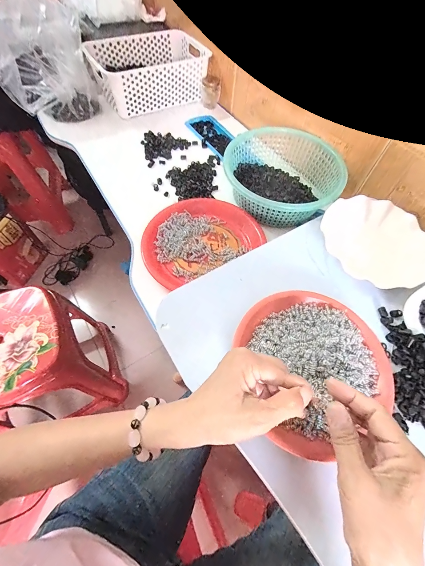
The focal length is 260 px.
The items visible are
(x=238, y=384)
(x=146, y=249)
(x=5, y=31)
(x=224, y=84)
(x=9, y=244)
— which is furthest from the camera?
(x=9, y=244)

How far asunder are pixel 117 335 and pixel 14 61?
84.2cm

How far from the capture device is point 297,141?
566mm

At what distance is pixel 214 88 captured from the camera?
716 mm

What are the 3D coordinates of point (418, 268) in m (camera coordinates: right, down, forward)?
(0.338, -0.024, 0.428)

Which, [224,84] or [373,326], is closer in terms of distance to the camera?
[373,326]

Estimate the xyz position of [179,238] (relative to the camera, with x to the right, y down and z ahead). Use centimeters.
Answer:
(-6.3, -8.7, 50.5)

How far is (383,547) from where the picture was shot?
0.175m

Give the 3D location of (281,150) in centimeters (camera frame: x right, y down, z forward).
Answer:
(15.6, -29.9, 58.7)

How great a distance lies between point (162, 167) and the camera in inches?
24.18

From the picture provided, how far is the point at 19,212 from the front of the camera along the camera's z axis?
101.5 cm

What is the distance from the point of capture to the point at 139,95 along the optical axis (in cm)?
66.3

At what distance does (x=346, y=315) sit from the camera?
354 mm

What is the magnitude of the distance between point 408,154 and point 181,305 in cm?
45.6

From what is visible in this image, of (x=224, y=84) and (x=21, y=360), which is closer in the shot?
(x=21, y=360)

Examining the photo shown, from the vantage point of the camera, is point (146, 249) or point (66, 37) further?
point (66, 37)

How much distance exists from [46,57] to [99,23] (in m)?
0.250

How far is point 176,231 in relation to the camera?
0.513m

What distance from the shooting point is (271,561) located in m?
0.353

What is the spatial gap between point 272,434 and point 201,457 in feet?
0.696

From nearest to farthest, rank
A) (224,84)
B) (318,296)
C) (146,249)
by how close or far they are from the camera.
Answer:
(318,296) < (146,249) < (224,84)

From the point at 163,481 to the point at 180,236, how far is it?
41.0 centimetres

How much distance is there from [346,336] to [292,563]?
12.04 inches
